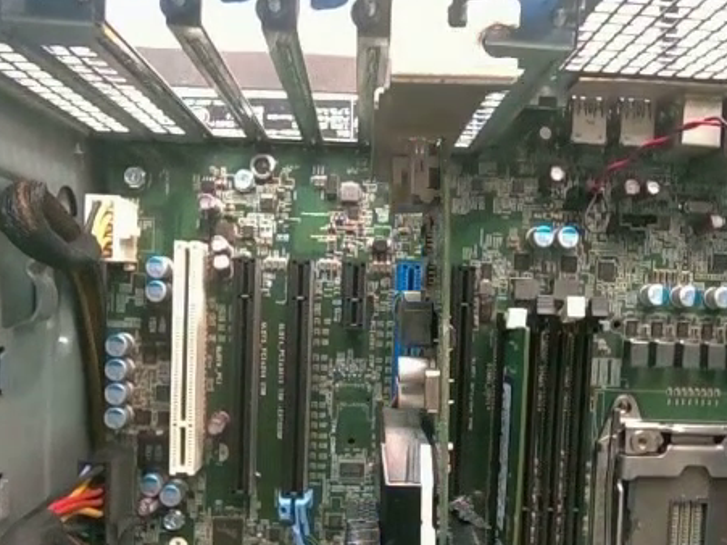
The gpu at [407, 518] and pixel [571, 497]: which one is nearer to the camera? the gpu at [407, 518]
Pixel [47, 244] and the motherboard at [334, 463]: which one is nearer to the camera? pixel [47, 244]
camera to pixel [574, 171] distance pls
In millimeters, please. 246 millimeters
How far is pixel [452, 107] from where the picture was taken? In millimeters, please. 128 millimeters
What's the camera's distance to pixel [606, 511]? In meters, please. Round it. 0.24 meters
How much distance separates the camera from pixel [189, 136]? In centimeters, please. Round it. 24 centimeters
